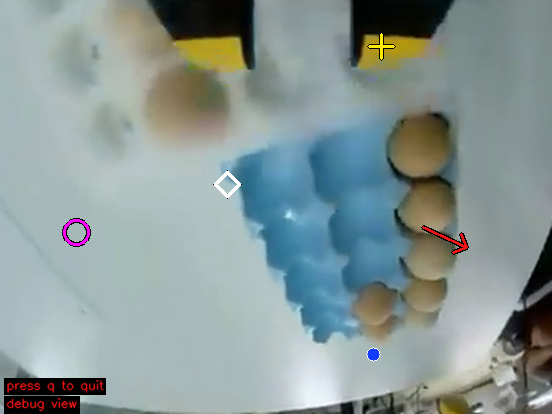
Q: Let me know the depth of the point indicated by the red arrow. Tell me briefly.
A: About 26.3 cm from the camera.
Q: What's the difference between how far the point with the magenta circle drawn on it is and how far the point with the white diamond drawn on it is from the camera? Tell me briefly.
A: Roughly 5.5 cm farther from the camera.
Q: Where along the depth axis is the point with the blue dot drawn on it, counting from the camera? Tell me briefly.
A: About 40.5 cm from the camera.
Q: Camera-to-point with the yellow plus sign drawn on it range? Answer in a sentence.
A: The camera is 8.6 cm from the point with the yellow plus sign drawn on it.
